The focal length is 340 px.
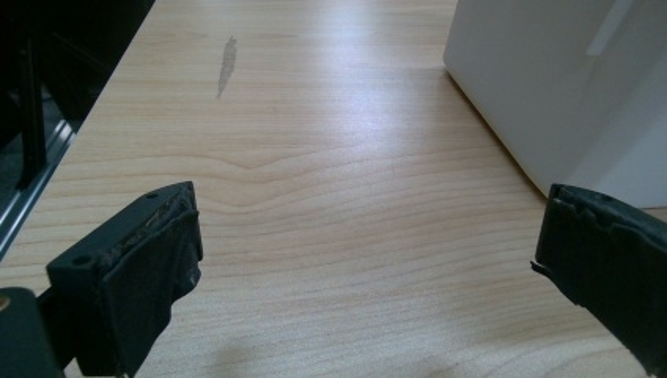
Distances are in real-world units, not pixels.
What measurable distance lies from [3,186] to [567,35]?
118.1 centimetres

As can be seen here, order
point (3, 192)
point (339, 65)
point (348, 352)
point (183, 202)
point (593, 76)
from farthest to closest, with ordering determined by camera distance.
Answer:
point (3, 192) → point (339, 65) → point (593, 76) → point (348, 352) → point (183, 202)

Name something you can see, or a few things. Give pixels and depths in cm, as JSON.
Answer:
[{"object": "box", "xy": [551, 87], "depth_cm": 15.7}]

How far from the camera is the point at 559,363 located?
0.383ft

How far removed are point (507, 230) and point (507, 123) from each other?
0.223ft

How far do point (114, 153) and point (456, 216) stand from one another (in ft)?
0.565

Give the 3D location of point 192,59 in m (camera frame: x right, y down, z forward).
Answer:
(-0.101, -0.094, 0.245)

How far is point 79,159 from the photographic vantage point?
166mm

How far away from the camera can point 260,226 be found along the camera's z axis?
14.8 centimetres

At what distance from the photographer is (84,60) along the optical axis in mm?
886

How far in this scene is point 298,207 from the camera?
15.7cm

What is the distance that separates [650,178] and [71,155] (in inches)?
10.66

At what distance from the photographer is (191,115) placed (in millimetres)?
198

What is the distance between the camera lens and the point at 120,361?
0.060 m

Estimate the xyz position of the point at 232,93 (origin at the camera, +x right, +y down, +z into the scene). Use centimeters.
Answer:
(-6.5, -6.1, 21.7)

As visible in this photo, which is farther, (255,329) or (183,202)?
(255,329)

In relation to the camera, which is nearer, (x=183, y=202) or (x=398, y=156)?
(x=183, y=202)

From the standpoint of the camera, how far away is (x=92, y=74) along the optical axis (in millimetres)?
923
